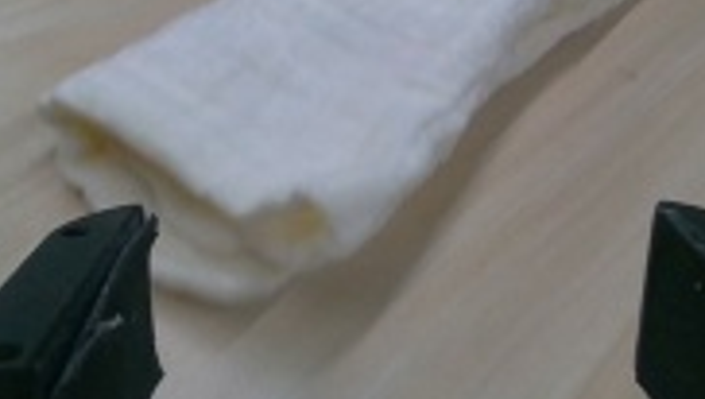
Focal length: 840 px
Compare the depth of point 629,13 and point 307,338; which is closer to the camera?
point 307,338
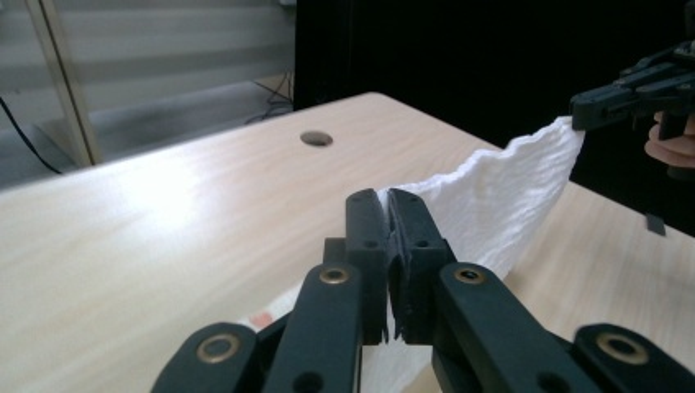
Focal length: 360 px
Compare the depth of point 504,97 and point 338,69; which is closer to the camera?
point 504,97
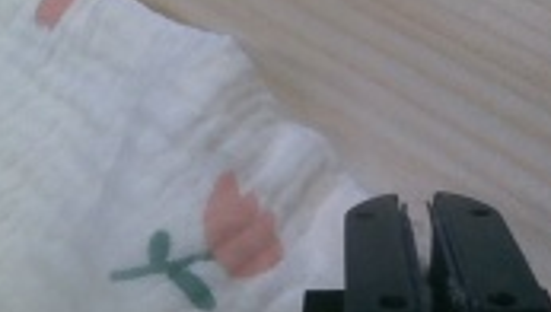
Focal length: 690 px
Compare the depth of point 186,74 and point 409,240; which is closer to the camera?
point 409,240
